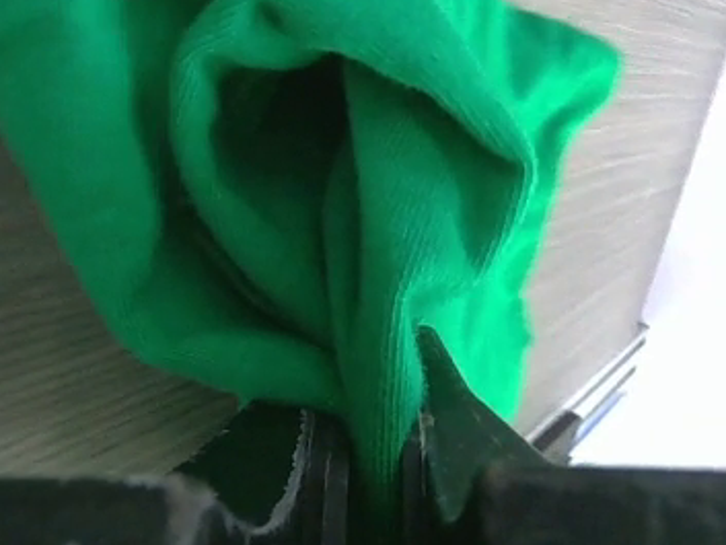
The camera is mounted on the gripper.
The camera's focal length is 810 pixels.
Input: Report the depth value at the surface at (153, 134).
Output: 114 mm
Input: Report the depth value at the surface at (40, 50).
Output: 104 mm
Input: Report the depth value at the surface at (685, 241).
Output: 712 mm
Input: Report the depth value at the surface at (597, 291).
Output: 538 mm
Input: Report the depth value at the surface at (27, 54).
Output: 104 mm
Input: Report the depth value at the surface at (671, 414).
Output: 764 mm
